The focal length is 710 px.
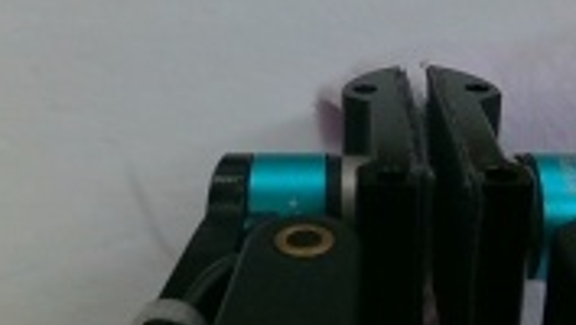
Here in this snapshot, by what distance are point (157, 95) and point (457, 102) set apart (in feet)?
0.23

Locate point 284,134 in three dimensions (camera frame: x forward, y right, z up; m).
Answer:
(0.141, 0.000, 0.006)

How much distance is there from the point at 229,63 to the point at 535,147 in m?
0.07

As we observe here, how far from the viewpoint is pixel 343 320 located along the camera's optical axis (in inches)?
2.42

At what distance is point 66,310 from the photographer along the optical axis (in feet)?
0.40

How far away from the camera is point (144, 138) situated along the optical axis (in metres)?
0.14

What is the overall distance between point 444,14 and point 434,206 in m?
0.09

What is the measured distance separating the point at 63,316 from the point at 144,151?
0.110 ft

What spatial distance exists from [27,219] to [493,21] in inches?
4.23

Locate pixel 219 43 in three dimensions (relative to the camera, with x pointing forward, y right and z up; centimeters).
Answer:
(15.3, -1.4, 2.6)

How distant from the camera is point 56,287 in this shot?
123 millimetres

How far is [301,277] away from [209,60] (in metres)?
0.09

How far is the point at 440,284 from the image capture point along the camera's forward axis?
89mm

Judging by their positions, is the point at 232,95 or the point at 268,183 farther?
the point at 232,95

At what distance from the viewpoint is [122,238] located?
0.13 m

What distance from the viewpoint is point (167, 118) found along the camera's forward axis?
0.465ft

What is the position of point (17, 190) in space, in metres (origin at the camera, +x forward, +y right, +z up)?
(0.132, -0.048, -0.005)

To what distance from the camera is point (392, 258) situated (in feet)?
0.27

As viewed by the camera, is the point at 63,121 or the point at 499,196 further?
the point at 63,121

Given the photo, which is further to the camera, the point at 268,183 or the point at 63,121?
the point at 63,121

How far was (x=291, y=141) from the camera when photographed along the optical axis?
140mm
